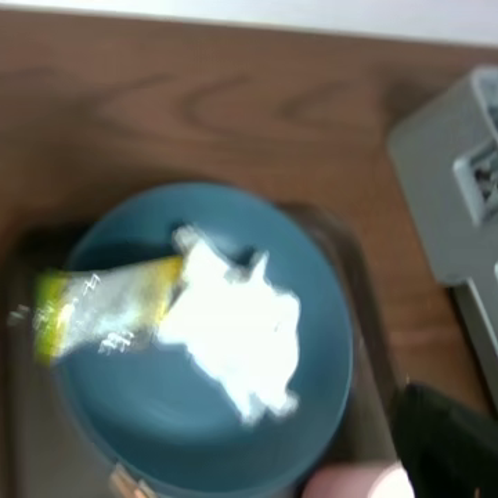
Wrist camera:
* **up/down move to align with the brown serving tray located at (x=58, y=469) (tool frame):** down by 6.8 in
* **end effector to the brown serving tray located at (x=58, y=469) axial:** 4.6 in
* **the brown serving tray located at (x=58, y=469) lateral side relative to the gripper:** left
